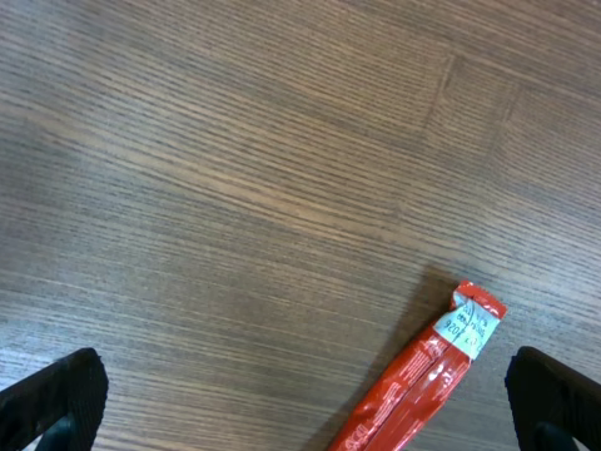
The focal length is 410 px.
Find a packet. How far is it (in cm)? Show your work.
Location: (421, 381)
Edge pixels: (395, 360), (445, 401)
Apparent span = sqrt((445 - 395)^2 + (401 - 360)^2) = 65 px
Real span ≈ 3.0 cm
Distance = focal length * real span / apparent span = 410 * 3.0 / 65 = 18.9 cm
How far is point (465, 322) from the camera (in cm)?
19.2
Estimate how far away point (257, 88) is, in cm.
17.9
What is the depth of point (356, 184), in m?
0.19
